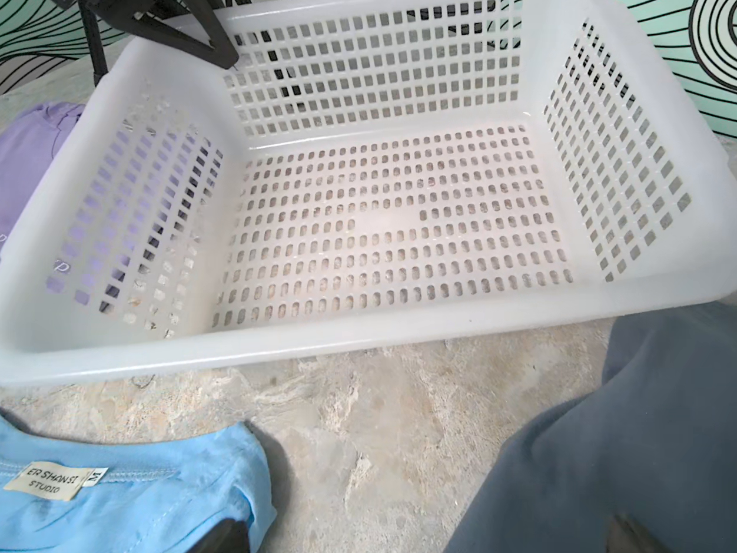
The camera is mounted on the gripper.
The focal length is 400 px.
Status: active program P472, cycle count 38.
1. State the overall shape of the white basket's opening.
Roughly rectangular
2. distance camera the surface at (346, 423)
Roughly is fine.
That's 24cm.
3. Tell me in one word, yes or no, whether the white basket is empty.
Yes
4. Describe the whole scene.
An empty white plastic basket with perforated sides and base sits on a mottled beige surface. Blue, dark grey and purple fabric items lie around it, and a black gripper-like mechanism is at the basket's top left edge. Pale green material with black line patterns shows in the upper corners.
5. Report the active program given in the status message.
The active program is P472.
